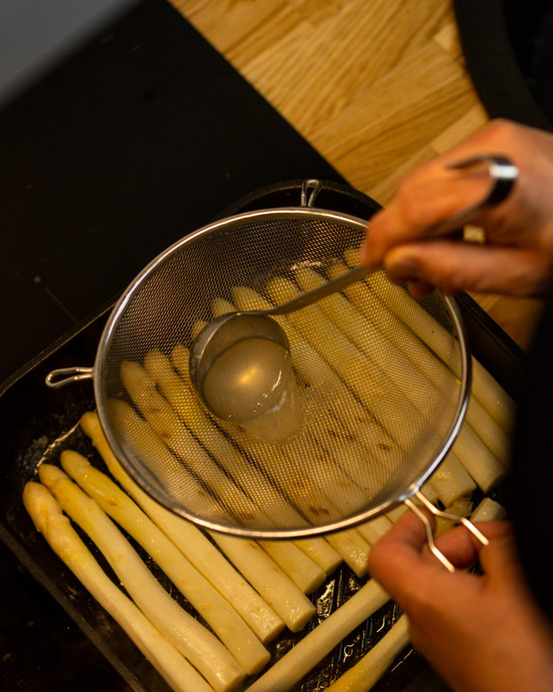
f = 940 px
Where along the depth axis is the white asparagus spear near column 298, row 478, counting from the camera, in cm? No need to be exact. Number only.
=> 58
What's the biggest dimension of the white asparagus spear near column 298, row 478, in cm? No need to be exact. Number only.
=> 18
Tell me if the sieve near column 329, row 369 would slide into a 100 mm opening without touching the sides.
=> No
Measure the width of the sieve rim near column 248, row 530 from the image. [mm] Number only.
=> 206
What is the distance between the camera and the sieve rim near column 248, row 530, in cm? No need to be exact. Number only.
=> 50
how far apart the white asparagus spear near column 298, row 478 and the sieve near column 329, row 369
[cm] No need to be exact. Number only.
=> 7
